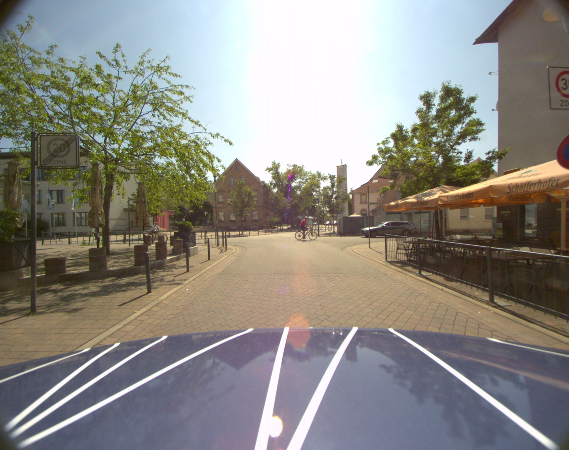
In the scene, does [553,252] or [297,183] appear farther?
[297,183]

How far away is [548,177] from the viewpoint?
412 cm

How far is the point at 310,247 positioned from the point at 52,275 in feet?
34.6

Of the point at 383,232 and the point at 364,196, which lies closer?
the point at 383,232

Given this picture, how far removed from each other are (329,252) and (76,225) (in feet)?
111

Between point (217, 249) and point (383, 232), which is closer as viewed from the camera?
point (217, 249)

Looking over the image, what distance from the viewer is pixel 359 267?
7477 mm

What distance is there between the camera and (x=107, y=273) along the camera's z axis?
5.90 meters

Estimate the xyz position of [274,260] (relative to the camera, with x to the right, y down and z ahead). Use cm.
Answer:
(-41, 149, 863)

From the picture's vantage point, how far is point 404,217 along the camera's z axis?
22.1 metres

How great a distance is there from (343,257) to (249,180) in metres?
37.9

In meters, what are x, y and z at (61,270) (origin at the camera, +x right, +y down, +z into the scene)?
(-5.80, 1.17, 5.35)

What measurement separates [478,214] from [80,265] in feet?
102

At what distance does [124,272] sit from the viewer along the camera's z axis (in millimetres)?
5994

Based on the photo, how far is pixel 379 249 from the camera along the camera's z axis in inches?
456

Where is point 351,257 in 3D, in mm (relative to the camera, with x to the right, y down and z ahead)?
(3191, 1549, 9612)

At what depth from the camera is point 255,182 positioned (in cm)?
4411

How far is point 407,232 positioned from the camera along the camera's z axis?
1795 cm

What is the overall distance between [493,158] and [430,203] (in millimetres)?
4719

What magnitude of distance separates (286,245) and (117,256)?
8.92m

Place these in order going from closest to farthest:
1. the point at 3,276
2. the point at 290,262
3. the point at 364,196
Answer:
the point at 3,276 < the point at 290,262 < the point at 364,196

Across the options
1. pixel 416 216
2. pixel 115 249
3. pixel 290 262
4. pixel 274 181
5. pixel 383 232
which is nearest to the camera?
pixel 290 262

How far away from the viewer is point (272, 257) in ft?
30.5
